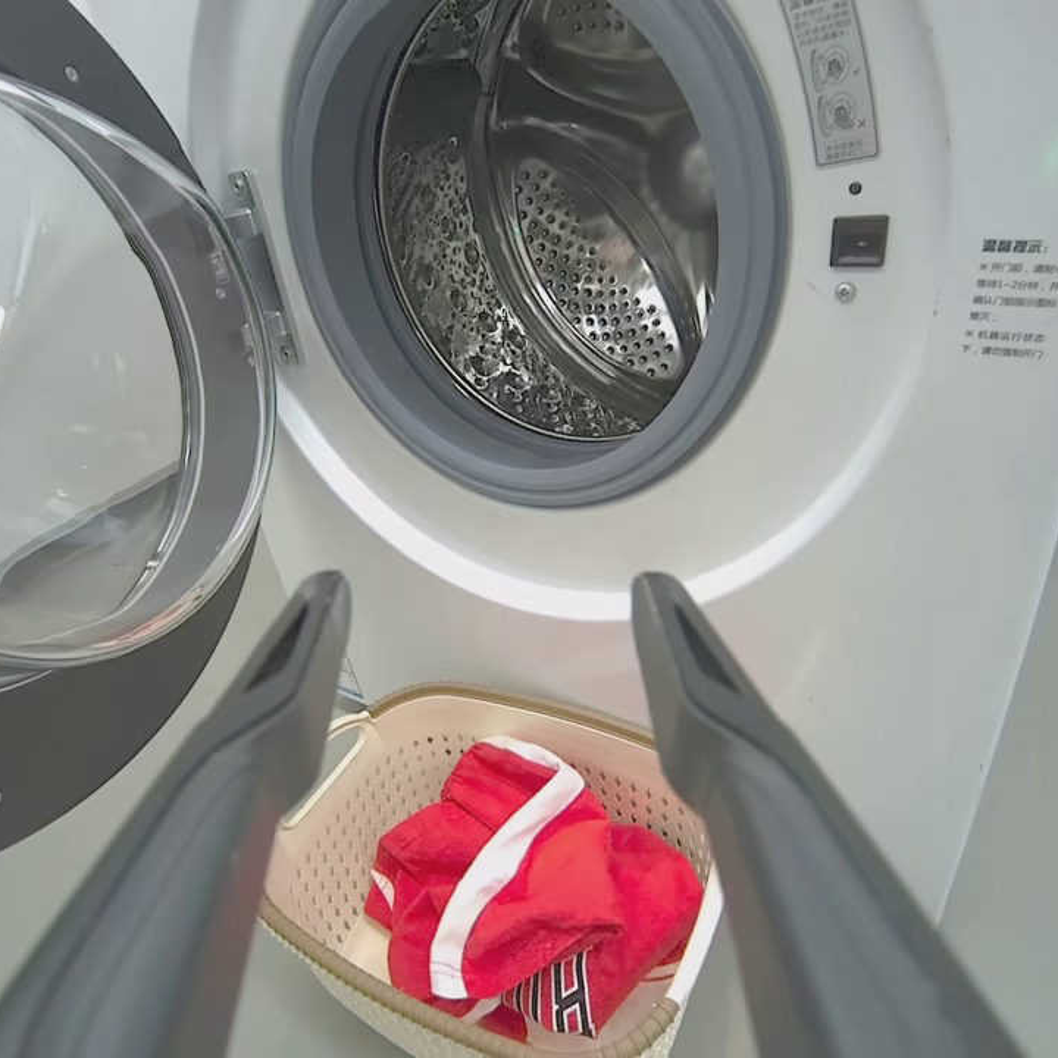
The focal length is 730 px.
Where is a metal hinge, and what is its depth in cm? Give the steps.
Location: (244, 210)
Endpoints: (234, 172), (279, 357)
Span in pixels = √((279 − 234)² + (357 − 172)²) = 190 px
Real span ≈ 11.8 cm
Distance = focal length × real span ÷ span in pixels = 730 × 11.8 ÷ 190 = 45.3 cm
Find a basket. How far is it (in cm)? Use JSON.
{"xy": [426, 722], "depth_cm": 57.8}
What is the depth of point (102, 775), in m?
0.388
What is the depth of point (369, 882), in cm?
55.7
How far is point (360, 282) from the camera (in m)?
0.457
